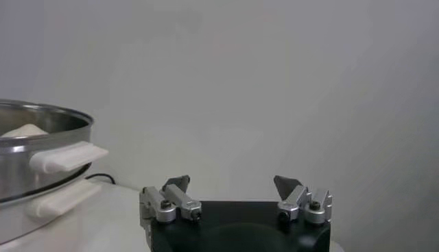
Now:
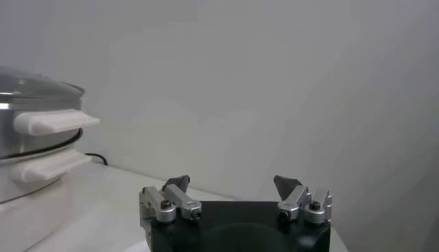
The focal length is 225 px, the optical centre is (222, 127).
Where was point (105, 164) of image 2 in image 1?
[113, 182]
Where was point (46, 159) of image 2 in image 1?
[59, 193]
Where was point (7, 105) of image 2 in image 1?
[22, 148]
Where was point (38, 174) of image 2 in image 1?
[52, 209]
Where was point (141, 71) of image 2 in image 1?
[146, 92]
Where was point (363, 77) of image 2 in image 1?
[364, 94]
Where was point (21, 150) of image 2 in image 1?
[36, 186]
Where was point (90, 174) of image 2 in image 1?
[99, 195]
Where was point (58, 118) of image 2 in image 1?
[69, 155]
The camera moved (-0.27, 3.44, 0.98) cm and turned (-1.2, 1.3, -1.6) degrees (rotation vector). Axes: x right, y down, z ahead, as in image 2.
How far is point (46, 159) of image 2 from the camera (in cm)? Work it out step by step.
In image 1: (59, 193)
Lens distortion: small
Without the rotation = (59, 193) rotated by (1.2, -1.3, 1.6) degrees = (50, 184)
Shift in y = 184 - 159 = 25 px
Pixels from centre = 184 - 127 = 57 px
Depth = (focal length * move down - pixels from centre * move ahead) / shift = (225 * 3.44 - 57 * 0.98) / 25 = (774 - 55.86) / 25 = 718.14 / 25 = 28.7 cm
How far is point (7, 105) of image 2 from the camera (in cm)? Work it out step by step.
In image 1: (22, 148)
Lens distortion: small
Without the rotation = (22, 148) rotated by (1.2, -1.3, 1.6) degrees = (13, 138)
Shift in y = 138 - 105 = 33 px
Pixels from centre = 138 - 127 = 11 px
Depth = (focal length * move down - pixels from centre * move ahead) / shift = (225 * 3.44 - 11 * 0.98) / 33 = (774 - 10.78) / 33 = 763.22 / 33 = 23.1 cm
